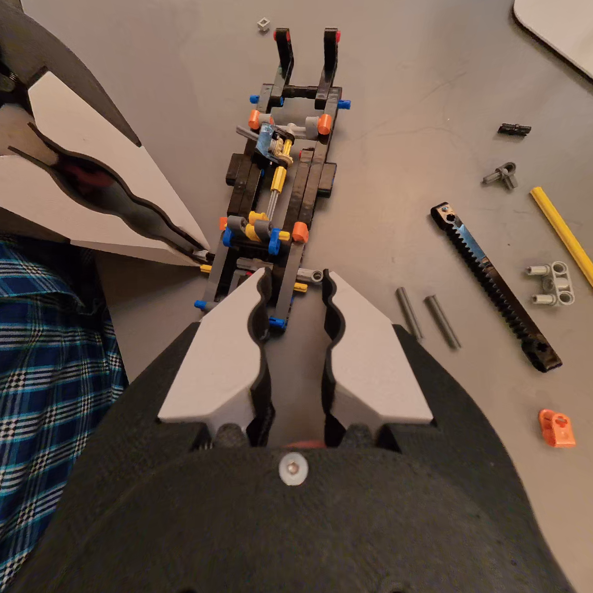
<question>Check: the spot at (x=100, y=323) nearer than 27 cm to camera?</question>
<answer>Yes</answer>
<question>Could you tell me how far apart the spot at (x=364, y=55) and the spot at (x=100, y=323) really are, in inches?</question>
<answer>It's about 11.0 in.</answer>
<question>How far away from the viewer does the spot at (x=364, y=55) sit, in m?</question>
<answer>Depth: 0.194 m.</answer>
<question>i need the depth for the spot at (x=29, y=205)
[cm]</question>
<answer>Estimated at 11.6 cm.</answer>
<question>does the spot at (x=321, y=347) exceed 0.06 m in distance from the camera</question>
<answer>Yes</answer>
